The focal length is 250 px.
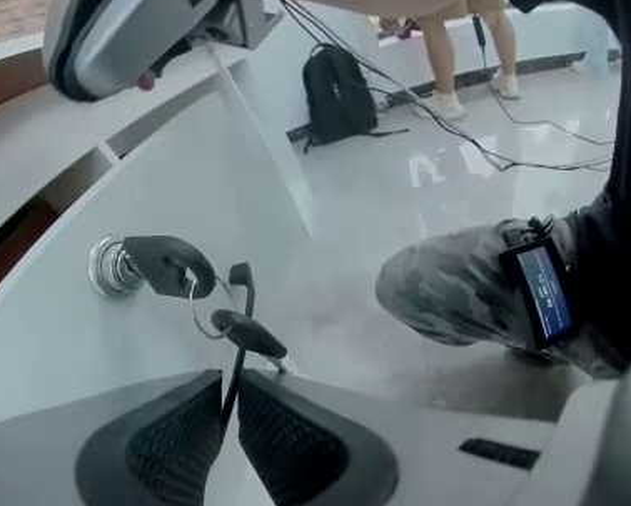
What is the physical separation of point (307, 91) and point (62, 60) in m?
1.558

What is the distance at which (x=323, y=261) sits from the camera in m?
0.900

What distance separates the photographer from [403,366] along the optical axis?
589 millimetres

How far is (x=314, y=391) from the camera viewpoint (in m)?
0.085

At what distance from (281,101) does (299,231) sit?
45.18 inches

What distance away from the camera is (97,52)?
4.9 cm

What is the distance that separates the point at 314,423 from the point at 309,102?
5.344 feet

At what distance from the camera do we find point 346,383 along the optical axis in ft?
1.949

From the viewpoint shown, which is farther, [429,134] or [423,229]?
[429,134]

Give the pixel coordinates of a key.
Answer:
[167, 263]

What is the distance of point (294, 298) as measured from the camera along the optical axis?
819 millimetres

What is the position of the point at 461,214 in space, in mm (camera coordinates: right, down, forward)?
(501, -123, 859)

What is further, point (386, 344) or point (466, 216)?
point (466, 216)

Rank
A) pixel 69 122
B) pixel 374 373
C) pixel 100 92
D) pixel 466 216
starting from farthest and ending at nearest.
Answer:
pixel 466 216, pixel 374 373, pixel 69 122, pixel 100 92

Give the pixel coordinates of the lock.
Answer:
(109, 268)

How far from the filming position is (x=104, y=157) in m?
0.183

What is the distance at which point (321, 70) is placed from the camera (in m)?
1.240

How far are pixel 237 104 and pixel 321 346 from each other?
0.701 meters

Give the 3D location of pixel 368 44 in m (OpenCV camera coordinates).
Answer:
(0.388, -1.197, 1.276)
